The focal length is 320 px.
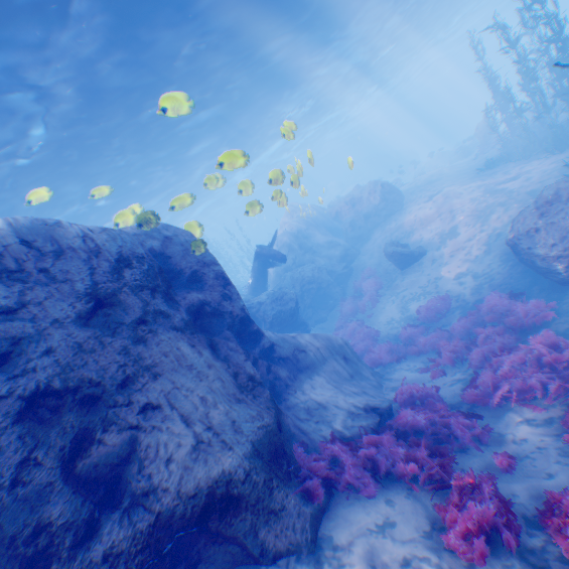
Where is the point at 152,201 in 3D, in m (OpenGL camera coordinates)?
(-12.32, 7.69, -30.07)

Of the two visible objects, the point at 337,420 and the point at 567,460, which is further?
the point at 337,420

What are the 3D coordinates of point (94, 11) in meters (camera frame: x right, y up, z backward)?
(-5.66, 8.10, -9.62)

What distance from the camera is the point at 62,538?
408 centimetres

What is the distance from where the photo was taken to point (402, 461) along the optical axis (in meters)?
5.63

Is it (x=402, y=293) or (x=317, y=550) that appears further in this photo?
(x=402, y=293)

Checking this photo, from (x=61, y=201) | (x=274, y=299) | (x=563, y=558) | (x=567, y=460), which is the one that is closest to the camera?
(x=563, y=558)

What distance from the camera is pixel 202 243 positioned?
7.91m

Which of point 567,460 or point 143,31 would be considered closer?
point 567,460

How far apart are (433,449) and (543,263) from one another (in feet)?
24.4

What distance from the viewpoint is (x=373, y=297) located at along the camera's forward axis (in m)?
17.7

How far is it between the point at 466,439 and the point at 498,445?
0.54 m

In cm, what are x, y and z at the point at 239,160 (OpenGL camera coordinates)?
(-93, 254, -664)

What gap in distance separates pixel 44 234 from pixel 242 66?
648 inches

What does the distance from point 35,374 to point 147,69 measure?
13522 mm

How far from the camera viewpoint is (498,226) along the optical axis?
13941 millimetres

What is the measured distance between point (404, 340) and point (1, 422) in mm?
12659

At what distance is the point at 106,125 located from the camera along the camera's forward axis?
1506 cm

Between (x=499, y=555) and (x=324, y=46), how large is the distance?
26018 millimetres

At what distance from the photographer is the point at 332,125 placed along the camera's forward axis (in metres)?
48.9

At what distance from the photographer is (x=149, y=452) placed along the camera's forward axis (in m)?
4.79

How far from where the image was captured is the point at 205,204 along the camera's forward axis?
4658cm

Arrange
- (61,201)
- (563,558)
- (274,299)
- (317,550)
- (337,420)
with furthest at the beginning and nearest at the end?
1. (61,201)
2. (274,299)
3. (337,420)
4. (317,550)
5. (563,558)
